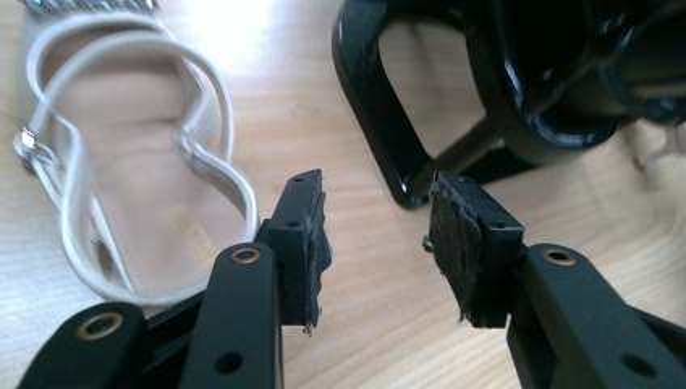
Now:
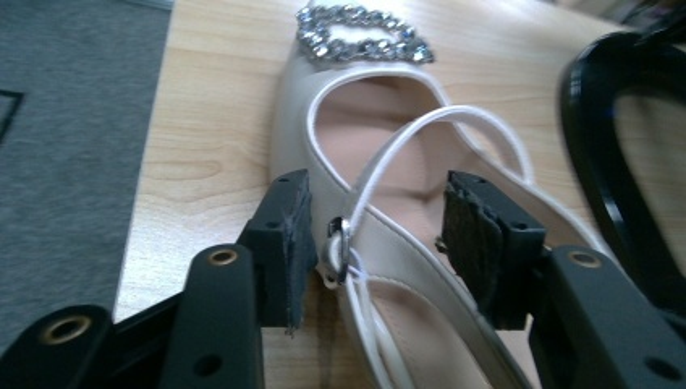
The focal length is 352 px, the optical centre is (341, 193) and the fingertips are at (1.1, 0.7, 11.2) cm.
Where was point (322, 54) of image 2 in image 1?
[35, 7]
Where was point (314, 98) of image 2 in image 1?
[33, 48]
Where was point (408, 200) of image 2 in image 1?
[159, 124]
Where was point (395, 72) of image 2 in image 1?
[117, 20]
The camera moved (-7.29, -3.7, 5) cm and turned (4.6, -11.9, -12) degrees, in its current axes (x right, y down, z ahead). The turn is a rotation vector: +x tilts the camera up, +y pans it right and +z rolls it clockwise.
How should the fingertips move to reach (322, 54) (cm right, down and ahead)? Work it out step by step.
In image 1: (35, 7)
Lens distortion: small
Corrected for the turn = (35, 7) rotated by (-4.6, 11.9, 12) degrees = (187, 20)
Parallax in x = 187 - 322 = -135 px
Pixels from centre = 187 - 341 = -154 px
Depth = (focal length * move right - pixels from centre * move ahead) / parallax = (352 * (-7.29) - (-154) * 5) / (-135) = (-2566.08 - (-770)) / (-135) = -1796.08 / (-135) = 13.3 cm
Right of the camera = (x - centre x) * depth / focal length = (322 - 341) * 13.3 / 352 = -0.7 cm
Down from the camera = (y - centre y) * depth / focal length = (54 - 193) * 13.3 / 352 = -5.3 cm
Offset = (right, down, depth) - fingertips = (-0.7, -5.3, 13.3) - (1.1, 0.7, 11.2) = (-1.8, -6.0, 2.1) cm
Would closing now pinch that exact spot? no
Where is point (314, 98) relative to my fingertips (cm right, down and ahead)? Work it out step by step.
In image 1: (33, 48)
Lens distortion: small
Corrected for the turn = (33, 48) rotated by (-4.6, 11.9, 12) degrees = (177, 52)
Parallax in x = 177 - 314 = -137 px
Pixels from centre = 177 - 341 = -164 px
Depth = (focal length * move right - pixels from centre * move ahead) / parallax = (352 * (-7.29) - (-164) * 5) / (-137) = (-2566.08 - (-820)) / (-137) = -1746.08 / (-137) = 12.7 cm
Right of the camera = (x - centre x) * depth / focal length = (314 - 341) * 12.7 / 352 = -1.0 cm
Down from the camera = (y - centre y) * depth / focal length = (98 - 193) * 12.7 / 352 = -3.4 cm
Offset = (right, down, depth) - fingertips = (-1.0, -3.4, 12.7) - (1.1, 0.7, 11.2) = (-2.1, -4.1, 1.5) cm
Would closing now pinch that exact spot? no
